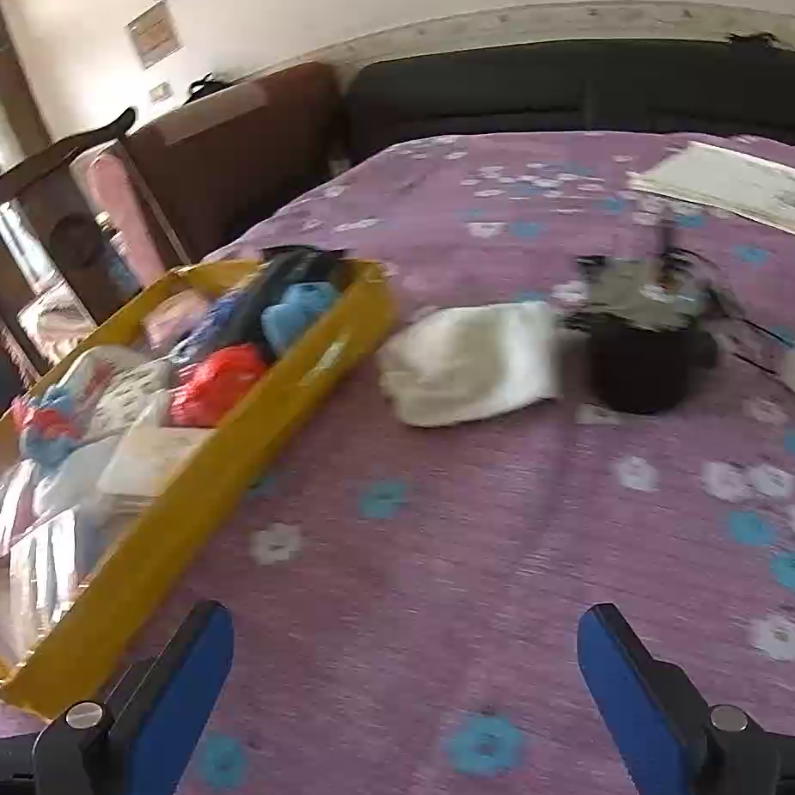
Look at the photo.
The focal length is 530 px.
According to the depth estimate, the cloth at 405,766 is one hundred fifty-two millimetres from the camera.
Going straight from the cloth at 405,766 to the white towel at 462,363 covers one hundred eighty-two millimetres.
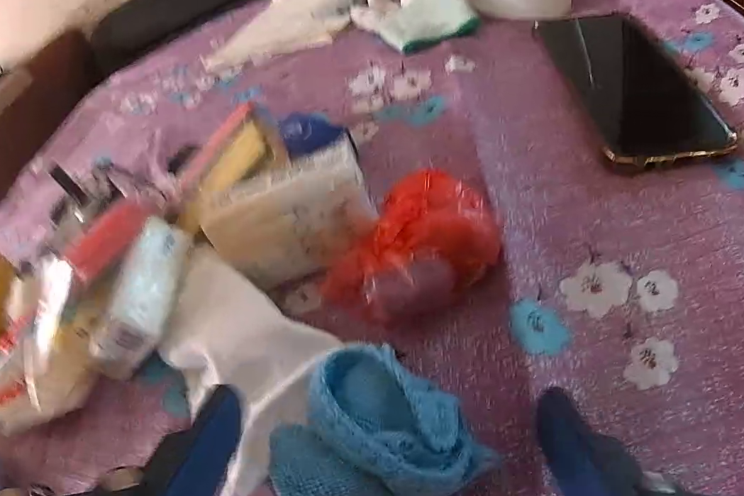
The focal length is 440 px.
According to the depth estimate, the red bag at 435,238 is one hundred forty-six millimetres from the camera.
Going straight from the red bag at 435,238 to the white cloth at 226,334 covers eighty millimetres.
